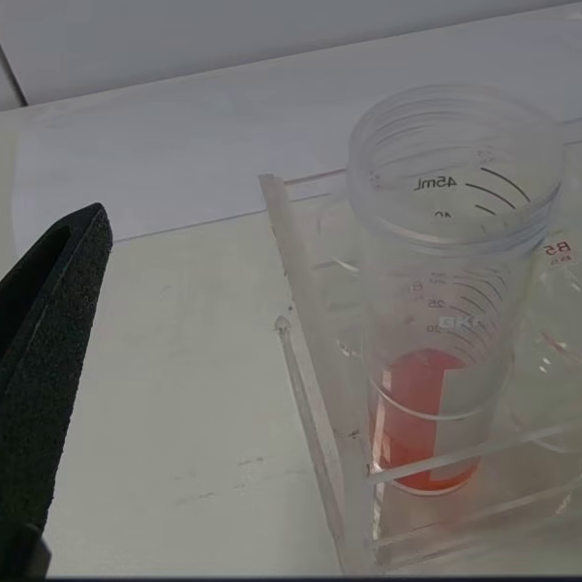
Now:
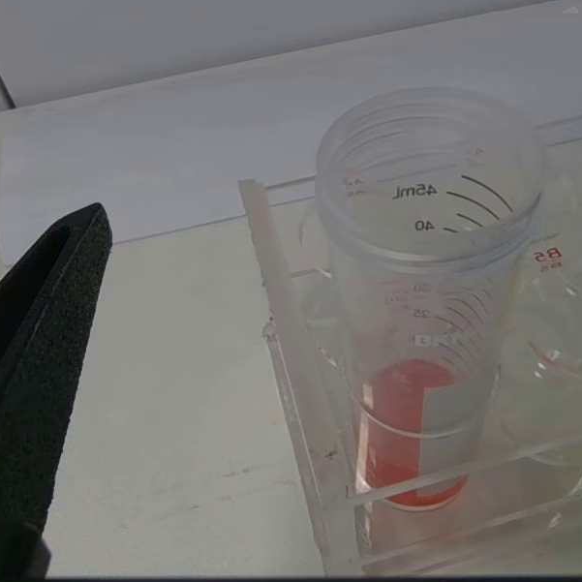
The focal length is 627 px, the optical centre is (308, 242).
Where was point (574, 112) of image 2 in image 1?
[579, 113]
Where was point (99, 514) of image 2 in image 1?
[114, 500]
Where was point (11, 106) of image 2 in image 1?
[23, 103]
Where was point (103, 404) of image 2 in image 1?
[117, 393]
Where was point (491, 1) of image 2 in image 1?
[496, 5]
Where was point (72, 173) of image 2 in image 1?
[85, 170]
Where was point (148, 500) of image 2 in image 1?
[163, 486]
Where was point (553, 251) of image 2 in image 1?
[563, 245]
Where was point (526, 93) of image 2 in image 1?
[531, 94]
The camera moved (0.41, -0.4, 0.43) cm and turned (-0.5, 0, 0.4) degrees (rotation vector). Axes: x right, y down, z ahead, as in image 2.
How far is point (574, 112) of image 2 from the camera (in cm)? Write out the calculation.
In image 1: (579, 113)
Lens distortion: small
Without the rotation = (579, 113) rotated by (0.5, 0, -0.4) degrees = (579, 105)
Disparity in y = 105 - 112 = -7 px, too small to triangulate
Estimated depth ≈ 28.4 cm
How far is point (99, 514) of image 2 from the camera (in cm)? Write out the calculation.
In image 1: (114, 500)
Lens distortion: small
Without the rotation = (114, 500) rotated by (0.5, 0, -0.4) degrees = (116, 495)
Disparity in y = 495 - 514 = -19 px
Pixels from centre = 495 - 242 = 253 px
Depth = (focal length × move down - pixels from centre × move ahead) / disparity = (627 × (-0.4) - 253 × 0.43) / (-19) = (-250.8 - 108.79) / (-19) = -359.59 / (-19) = 18.9 cm
